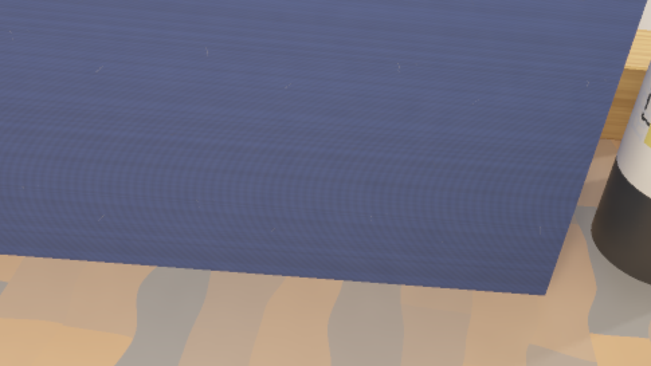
**Give me the depth of the spot at column 121, row 209.
A: 24 inches
B: 39 inches
C: 64 inches
D: 15 inches**
D: 15 inches

**In three-dimensional space, how far apart are the spot at column 34, row 236 and the spot at column 619, row 90?
A: 5 inches
B: 2 inches
C: 12 inches
D: 1 inch**
C: 12 inches

**What is the distance between the spot at column 318, row 74 and the spot at column 129, row 153, measured point to point?
A: 1 inch
B: 3 inches**
B: 3 inches

**Measure how far the spot at column 608, row 77 and the spot at column 121, row 209 are from each other.
A: 14 inches
B: 7 inches**
B: 7 inches

